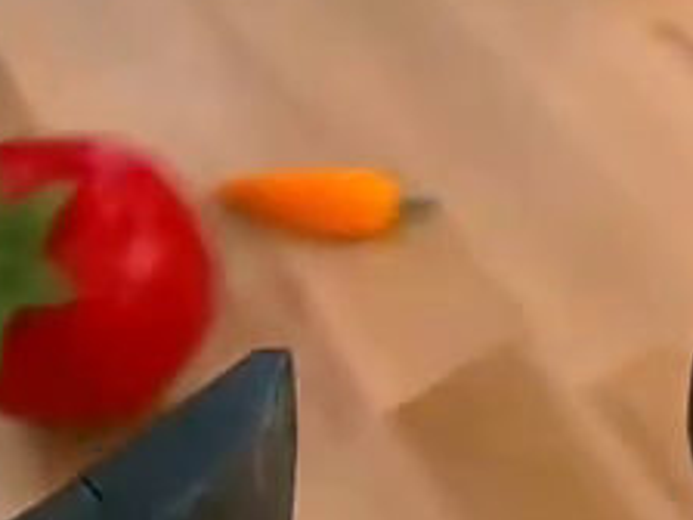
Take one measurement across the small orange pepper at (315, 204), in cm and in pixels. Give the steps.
True size ≈ 5.7 cm
Opposite edges: (227, 204), (431, 204)
Apparent size = 431 − 227 = 204 px
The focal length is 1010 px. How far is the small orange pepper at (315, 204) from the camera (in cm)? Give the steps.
Depth = focal length × true size ÷ apparent size = 1010 × 5.7 ÷ 204 = 28.2 cm
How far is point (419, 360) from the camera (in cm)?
25.0
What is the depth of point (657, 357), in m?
0.244
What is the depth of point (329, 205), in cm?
27.0
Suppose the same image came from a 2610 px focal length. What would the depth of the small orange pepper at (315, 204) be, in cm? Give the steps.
Depth = focal length × true size ÷ apparent size = 2610 × 5.7 ÷ 204 = 72.9 cm
